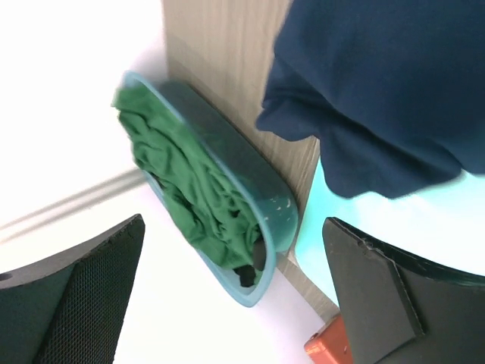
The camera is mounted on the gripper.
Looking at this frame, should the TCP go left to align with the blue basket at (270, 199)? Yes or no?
no
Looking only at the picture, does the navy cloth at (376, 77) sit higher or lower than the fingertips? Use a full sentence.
In the picture, the navy cloth at (376, 77) appears higher than the fingertips.
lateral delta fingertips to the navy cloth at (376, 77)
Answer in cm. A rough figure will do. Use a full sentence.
With respect to the gripper tips, the lateral displacement of the navy cloth at (376, 77) is 7 cm right.
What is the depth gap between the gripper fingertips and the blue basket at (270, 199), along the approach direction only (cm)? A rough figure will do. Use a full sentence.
In the pointing direction, the distance still to close between the jaws and the blue basket at (270, 199) is 11 cm.
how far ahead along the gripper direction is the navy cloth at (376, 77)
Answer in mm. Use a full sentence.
The remaining forward travel before the fingers are even with the navy cloth at (376, 77) is 46 mm.
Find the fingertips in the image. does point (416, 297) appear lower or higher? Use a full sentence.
Point (416, 297) is lower in the image.
